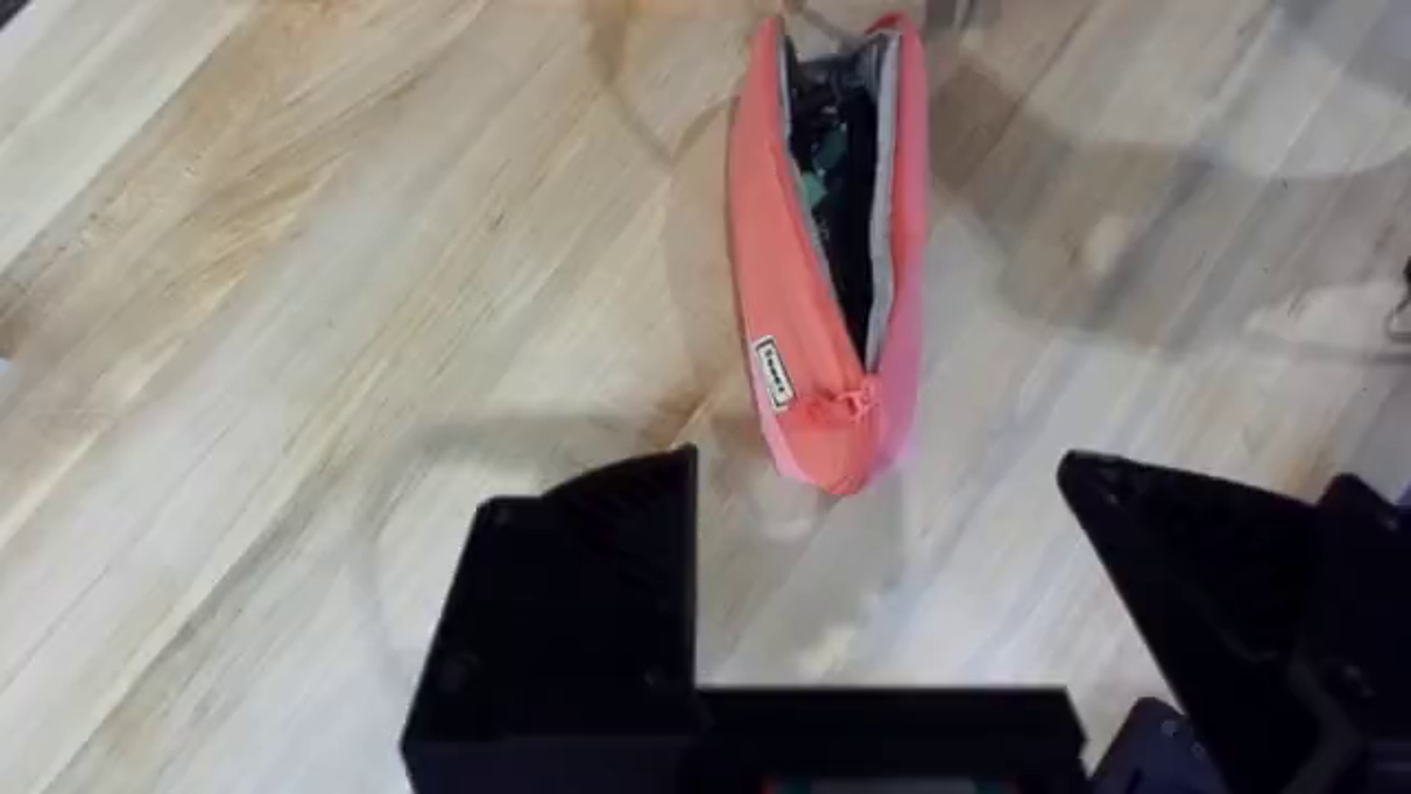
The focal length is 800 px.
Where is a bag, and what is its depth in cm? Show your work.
Pixel: (830, 168)
Edge pixels: (827, 58), (827, 490)
Apparent size = 490 − 58 = 432 px
Physical size ≈ 22.4 cm
Depth = focal length × physical size ÷ apparent size = 800 × 22.4 ÷ 432 = 41.5 cm
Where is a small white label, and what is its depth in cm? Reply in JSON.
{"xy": [766, 351], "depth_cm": 39.7}
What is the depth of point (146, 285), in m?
0.408
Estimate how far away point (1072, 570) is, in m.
0.443
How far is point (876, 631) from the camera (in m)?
0.428
